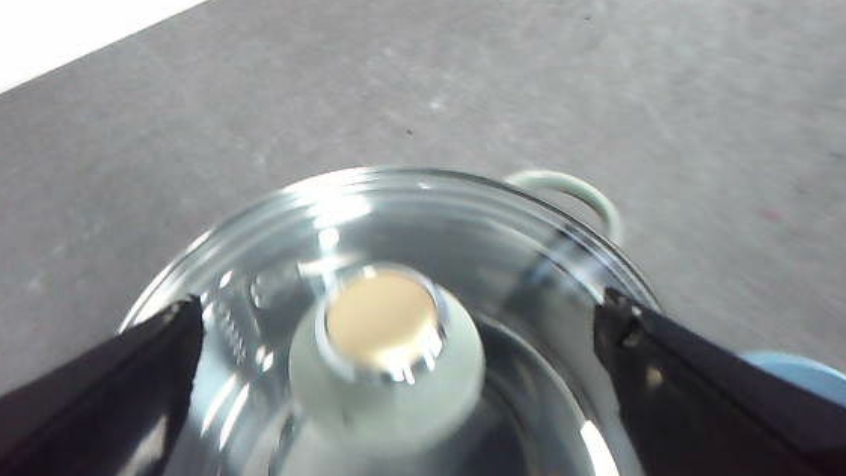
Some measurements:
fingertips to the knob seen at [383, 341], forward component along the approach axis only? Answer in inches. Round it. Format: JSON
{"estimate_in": 3}
